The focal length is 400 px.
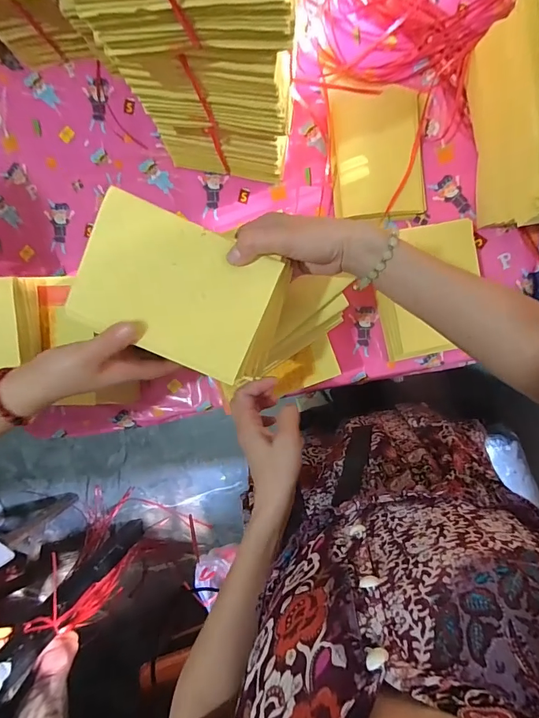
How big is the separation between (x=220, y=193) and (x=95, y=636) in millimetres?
1458

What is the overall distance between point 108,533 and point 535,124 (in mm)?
1540

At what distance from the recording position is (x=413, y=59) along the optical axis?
23.72 inches

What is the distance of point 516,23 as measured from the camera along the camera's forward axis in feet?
1.54

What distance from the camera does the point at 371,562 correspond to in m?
0.26

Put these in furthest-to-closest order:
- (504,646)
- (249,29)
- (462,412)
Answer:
1. (462,412)
2. (249,29)
3. (504,646)

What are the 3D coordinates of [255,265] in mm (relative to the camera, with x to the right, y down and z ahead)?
(-12, -80, 357)

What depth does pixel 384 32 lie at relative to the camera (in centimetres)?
59.9

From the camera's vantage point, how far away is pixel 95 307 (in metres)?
0.35

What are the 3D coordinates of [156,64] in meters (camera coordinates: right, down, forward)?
(-0.107, -0.278, 0.405)

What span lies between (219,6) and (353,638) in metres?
0.44

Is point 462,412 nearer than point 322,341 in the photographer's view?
No

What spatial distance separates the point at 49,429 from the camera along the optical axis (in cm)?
64.1

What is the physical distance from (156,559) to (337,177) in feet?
4.56

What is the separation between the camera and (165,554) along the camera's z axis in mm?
1404

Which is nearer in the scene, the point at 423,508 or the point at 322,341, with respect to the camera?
the point at 423,508

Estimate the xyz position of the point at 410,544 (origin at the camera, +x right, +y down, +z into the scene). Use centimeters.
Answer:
(9.5, 12.6, 25.6)

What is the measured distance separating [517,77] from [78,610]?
4.365 ft

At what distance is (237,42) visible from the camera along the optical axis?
35.6 cm

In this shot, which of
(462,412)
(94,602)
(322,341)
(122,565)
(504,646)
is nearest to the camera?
(504,646)

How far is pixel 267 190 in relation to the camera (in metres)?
0.62

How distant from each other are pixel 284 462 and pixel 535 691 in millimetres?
243

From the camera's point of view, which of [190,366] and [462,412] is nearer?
[190,366]
